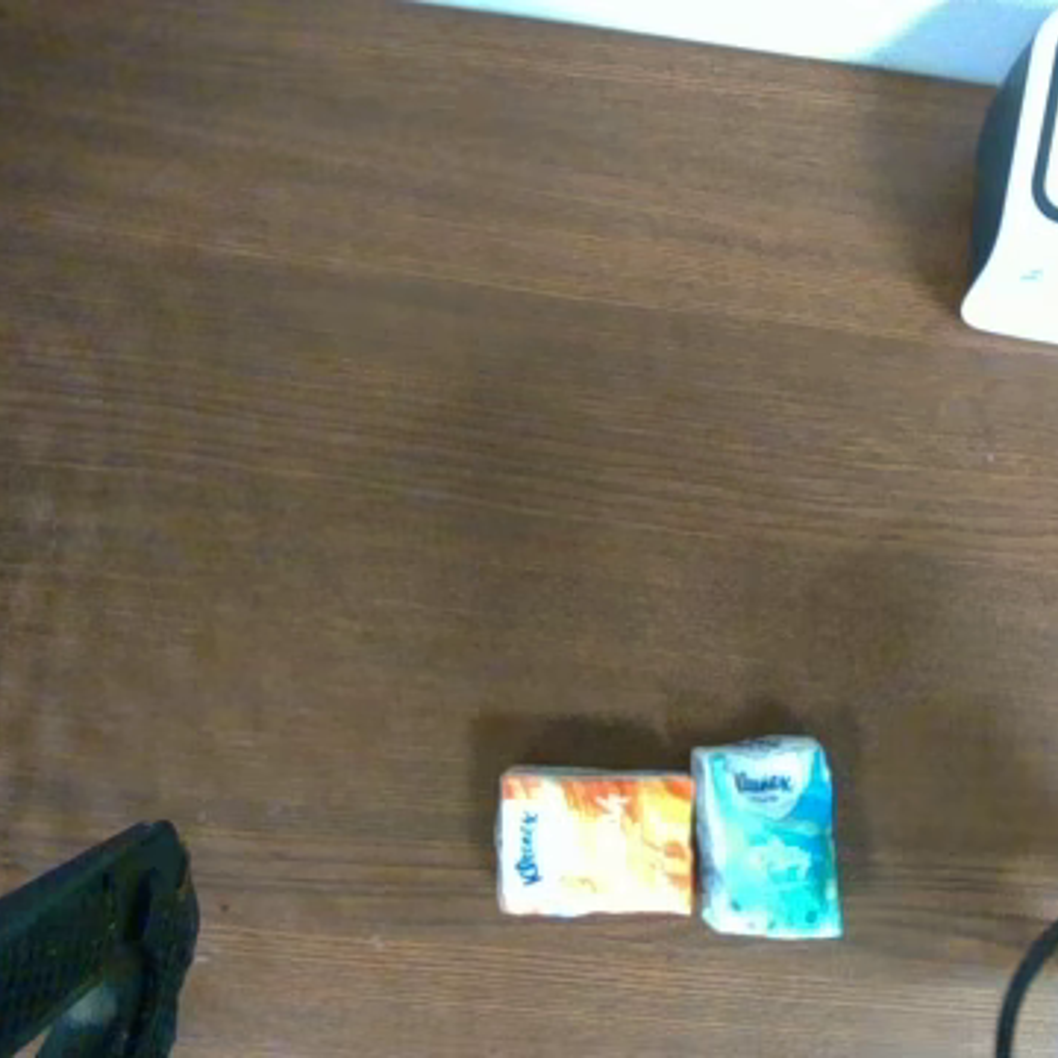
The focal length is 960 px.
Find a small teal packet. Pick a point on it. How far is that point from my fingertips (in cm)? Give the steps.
Where the fingertips would meet: pixel (663, 870), depth ≈ 9.5 cm
Small teal packet: pixel (762, 780), depth ≈ 37.1 cm
Ahead = object depth - fingertip depth = 37.1 - 9.5 = 27.6 cm
Right of the fingertips ≈ 3.6 cm
Down from the fingertips ≈ 6.3 cm
Distance = sqrt(ahead^2 + right^2 + down^2) = sqrt(27.6^2 + 3.6^2 + 6.3^2) = 28.5 cm
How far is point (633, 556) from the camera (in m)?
0.420
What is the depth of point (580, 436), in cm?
43.0
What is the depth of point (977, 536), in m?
0.438
